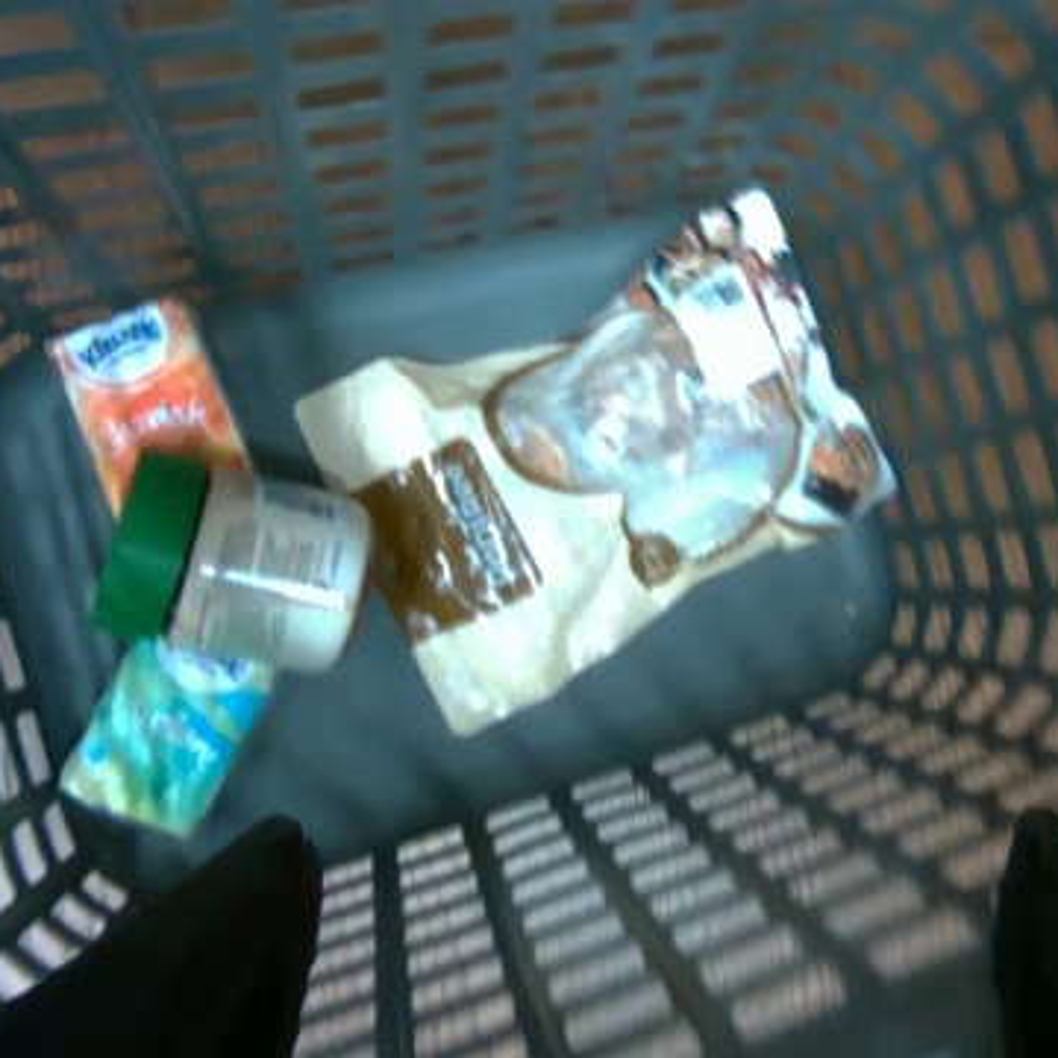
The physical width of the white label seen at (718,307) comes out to 3.3 centimeters.
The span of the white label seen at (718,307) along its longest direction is 5.1 centimeters.
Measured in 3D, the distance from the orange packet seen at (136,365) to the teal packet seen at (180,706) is 12.9 centimeters.
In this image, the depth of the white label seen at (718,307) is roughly 41.7 centimeters.
